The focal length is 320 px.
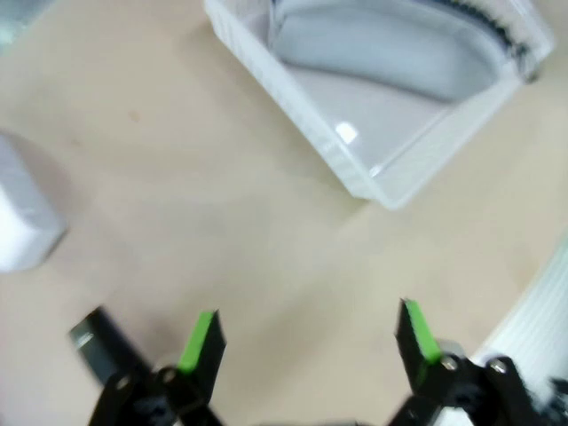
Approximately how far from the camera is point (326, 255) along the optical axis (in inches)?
10.82

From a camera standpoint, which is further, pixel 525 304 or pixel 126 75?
pixel 525 304

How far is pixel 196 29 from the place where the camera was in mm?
247

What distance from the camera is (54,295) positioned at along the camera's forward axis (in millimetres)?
235

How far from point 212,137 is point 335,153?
0.338 feet

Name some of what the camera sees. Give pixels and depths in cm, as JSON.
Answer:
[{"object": "basket", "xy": [373, 182], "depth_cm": 19.3}, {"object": "white box", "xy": [22, 217], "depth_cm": 17.2}]

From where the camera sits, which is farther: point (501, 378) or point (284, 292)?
point (284, 292)

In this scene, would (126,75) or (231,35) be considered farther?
(126,75)

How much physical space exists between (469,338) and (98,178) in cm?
40.7

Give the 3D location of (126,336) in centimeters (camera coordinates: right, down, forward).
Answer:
(-14.5, 9.5, 24.8)

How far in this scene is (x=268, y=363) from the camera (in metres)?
0.270

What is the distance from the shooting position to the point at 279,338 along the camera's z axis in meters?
0.271

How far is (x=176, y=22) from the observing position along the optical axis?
0.798ft

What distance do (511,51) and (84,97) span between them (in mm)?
393

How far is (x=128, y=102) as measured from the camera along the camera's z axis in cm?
24.1

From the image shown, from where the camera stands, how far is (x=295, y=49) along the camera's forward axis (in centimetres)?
21.9

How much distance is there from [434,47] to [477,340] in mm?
306

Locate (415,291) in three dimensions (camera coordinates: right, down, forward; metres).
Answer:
(0.122, 0.060, 0.291)
